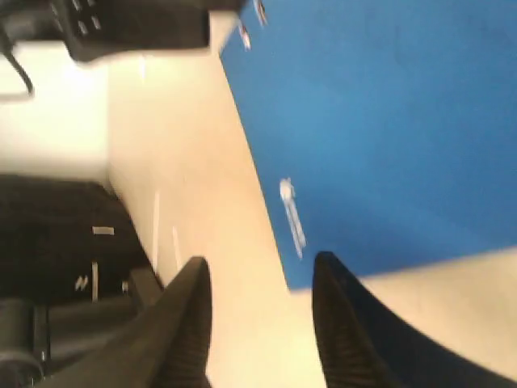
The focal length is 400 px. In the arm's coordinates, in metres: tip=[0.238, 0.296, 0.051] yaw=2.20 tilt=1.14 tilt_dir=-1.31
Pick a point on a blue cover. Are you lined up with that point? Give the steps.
Blue cover: pixel (377, 104)
Going straight down, the gripper lands at: (389, 264)
Gap right in the image ~ -0.003 m
Gap up in the image ~ 0.058 m
Image right, in the arm's axes = (cos(yaw), sin(yaw)) = (cos(2.20), sin(2.20)) = (-0.589, 0.808)
Image up, in the arm's axes = (-sin(yaw), cos(yaw)) = (-0.808, -0.589)
Move = gap right * image right + gap up * image up = -0.003 * (-0.589, 0.808) + 0.058 * (-0.808, -0.589) = (-0.045, -0.037) m
Goal = tip + move = (0.238, 0.296) + (-0.045, -0.037) = (0.193, 0.259) m
Distance to move = sqrt((-0.045)**2 + (-0.037)**2) = 0.058 m
Lined up (within 0.02 m)? 0.058 >= 0.02, so no
